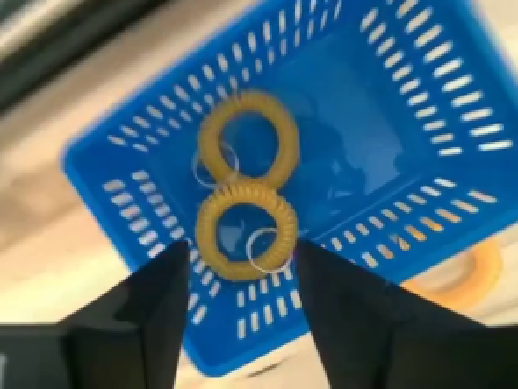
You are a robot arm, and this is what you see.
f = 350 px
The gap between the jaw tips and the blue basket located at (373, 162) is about 10.2cm.
